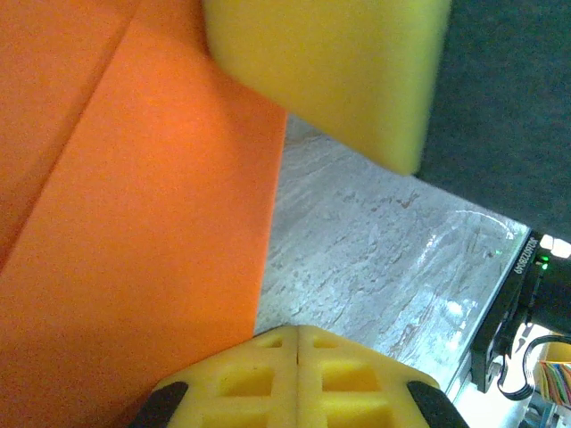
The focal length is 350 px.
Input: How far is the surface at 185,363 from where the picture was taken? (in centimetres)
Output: 7.1 cm
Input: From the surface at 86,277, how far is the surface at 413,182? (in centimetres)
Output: 10.6 cm
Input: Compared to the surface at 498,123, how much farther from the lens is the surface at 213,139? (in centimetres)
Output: 2.8 cm
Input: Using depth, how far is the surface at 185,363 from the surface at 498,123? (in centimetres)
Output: 6.8 cm
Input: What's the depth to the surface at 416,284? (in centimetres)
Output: 14.8 cm
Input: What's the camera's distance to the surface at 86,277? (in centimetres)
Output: 5.4 cm
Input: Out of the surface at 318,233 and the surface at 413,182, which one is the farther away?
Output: the surface at 413,182
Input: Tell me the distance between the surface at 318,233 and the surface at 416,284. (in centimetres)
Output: 7.6 cm
